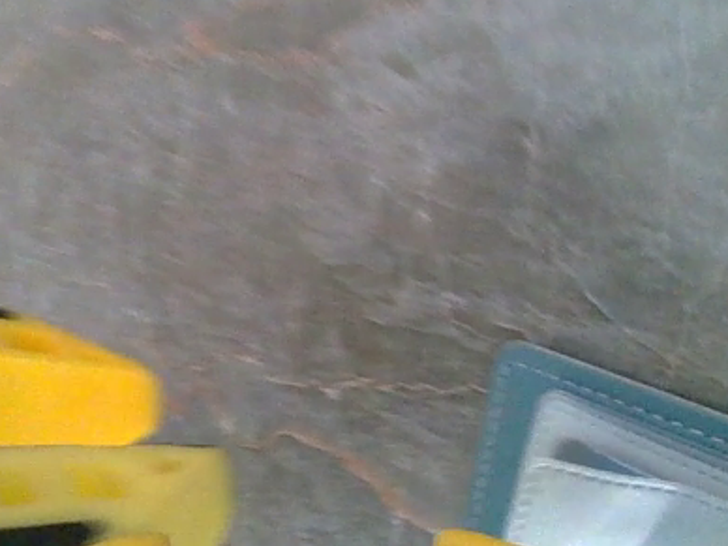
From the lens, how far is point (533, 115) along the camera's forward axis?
135mm

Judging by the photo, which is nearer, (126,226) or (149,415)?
(149,415)

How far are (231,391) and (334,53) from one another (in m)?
0.090

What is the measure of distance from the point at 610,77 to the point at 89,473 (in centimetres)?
10.6

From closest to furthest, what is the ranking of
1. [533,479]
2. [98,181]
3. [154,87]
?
[533,479] < [154,87] < [98,181]

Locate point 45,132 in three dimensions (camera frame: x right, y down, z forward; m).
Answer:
(-0.109, -0.048, 0.242)

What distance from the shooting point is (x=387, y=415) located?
16.1 centimetres

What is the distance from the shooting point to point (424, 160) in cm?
15.0

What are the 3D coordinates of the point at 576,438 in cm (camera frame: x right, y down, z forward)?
(3.7, 2.9, 13.2)

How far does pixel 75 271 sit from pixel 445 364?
0.144m

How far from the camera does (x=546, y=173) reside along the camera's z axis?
0.440 feet

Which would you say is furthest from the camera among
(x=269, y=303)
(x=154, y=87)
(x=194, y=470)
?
(x=154, y=87)

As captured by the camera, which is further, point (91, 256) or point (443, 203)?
point (91, 256)

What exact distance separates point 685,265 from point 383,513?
0.273 feet

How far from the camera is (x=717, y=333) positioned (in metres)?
0.119

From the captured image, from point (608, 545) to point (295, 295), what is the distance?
0.085 metres

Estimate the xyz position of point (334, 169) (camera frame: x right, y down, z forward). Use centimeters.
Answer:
(-0.7, -2.3, 16.4)

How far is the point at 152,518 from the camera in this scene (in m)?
0.101

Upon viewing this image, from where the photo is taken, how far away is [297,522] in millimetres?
181

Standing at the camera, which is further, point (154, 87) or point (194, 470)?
point (154, 87)

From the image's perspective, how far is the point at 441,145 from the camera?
0.482 ft

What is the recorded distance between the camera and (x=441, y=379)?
15.1cm

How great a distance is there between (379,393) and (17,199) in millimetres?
172
